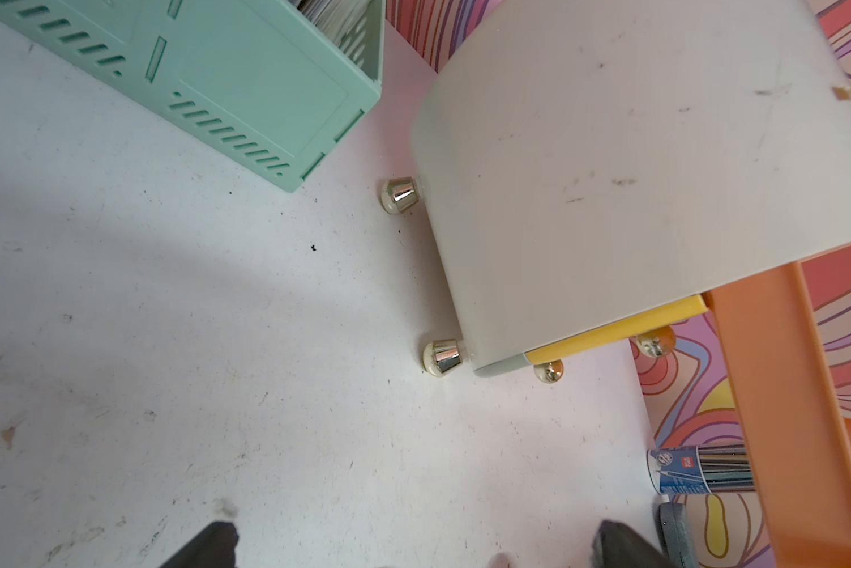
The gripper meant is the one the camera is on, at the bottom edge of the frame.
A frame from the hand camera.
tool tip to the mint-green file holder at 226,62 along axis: 0.14 m.
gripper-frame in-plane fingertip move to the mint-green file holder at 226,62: Left: 0.08 m, then up: 0.11 m.
